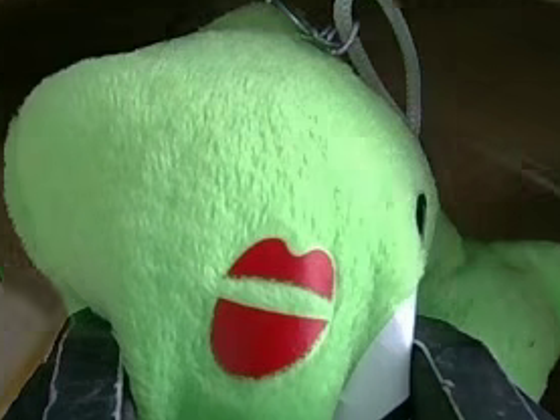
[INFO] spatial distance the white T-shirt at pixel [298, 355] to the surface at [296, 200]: not visible
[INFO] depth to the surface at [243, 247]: 3.0 in
